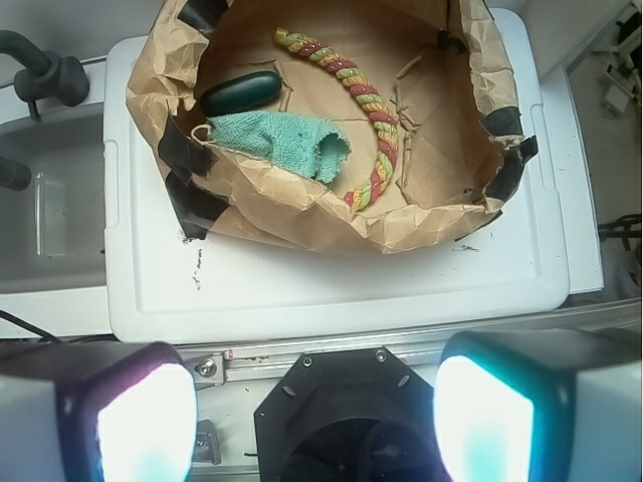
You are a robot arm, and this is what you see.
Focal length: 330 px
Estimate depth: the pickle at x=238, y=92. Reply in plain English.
The distance between the lens and the pickle at x=238, y=92 is 0.289 m.
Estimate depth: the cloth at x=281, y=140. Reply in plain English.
The distance between the lens and the cloth at x=281, y=140 is 0.254 m.
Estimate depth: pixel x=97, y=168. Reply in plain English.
The distance between the lens and pixel x=97, y=168 is 0.308 m.
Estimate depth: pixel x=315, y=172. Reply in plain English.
The distance between the lens and pixel x=315, y=172 is 0.261 m.
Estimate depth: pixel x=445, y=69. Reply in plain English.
The distance between the lens and pixel x=445, y=69 is 0.299 m.
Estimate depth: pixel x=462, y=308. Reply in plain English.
The distance between the lens and pixel x=462, y=308 is 0.284 m.
